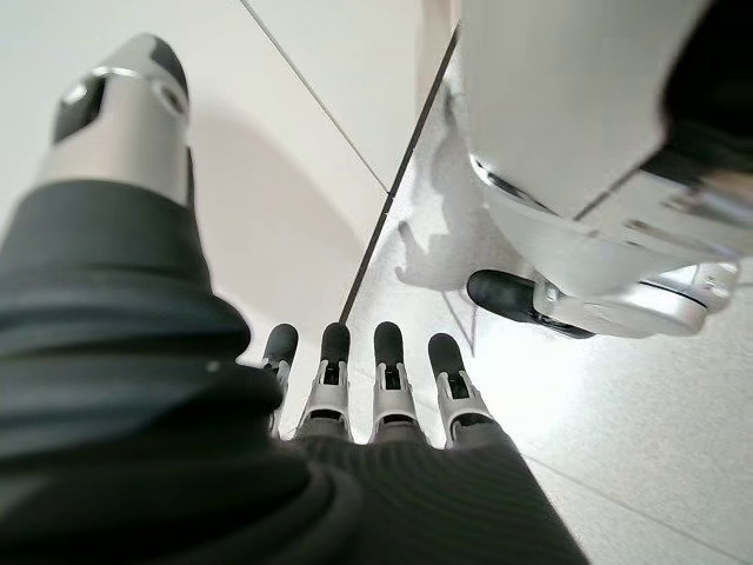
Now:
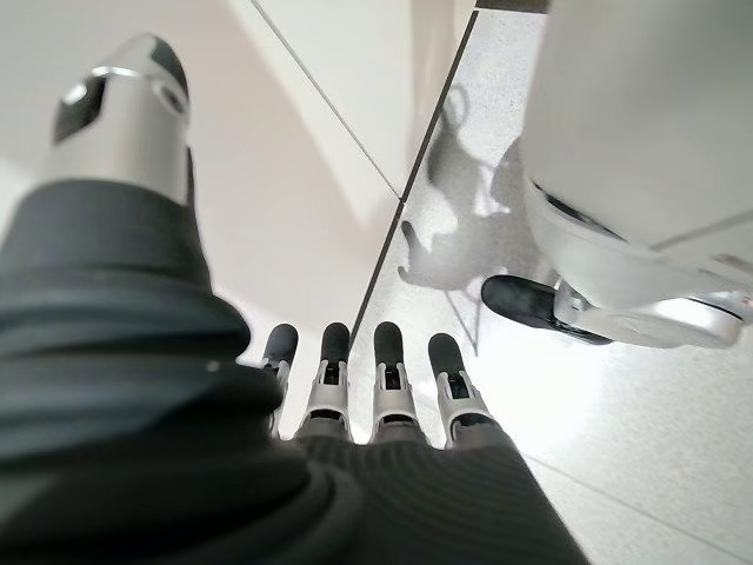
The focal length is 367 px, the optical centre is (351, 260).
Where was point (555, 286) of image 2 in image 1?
[535, 279]
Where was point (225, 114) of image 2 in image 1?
[210, 103]
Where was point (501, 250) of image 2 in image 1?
[487, 246]
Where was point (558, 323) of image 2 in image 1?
[539, 316]
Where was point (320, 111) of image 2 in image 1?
[307, 103]
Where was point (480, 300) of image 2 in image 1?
[471, 298]
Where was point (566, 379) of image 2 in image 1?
[547, 372]
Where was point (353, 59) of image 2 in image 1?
[340, 53]
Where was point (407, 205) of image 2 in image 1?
[400, 202]
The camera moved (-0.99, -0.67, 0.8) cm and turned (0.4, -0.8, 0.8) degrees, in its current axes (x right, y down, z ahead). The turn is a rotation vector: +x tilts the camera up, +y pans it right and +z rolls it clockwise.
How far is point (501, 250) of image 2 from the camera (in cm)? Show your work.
Match in image 1: (487, 246)
Lens distortion: small
Without the rotation = (487, 246) rotated by (-0.4, 0.8, -0.8) degrees = (493, 247)
Disparity in x = 493 - 501 = -8 px, too small to triangulate
Estimated depth: about 62.6 cm
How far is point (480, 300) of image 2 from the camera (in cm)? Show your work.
Match in image 1: (471, 298)
Lens distortion: small
Without the rotation = (471, 298) rotated by (-0.4, 0.8, -0.8) degrees = (477, 299)
Disparity in x = 477 - 480 = -3 px, too small to triangulate
Estimated depth: about 62.6 cm
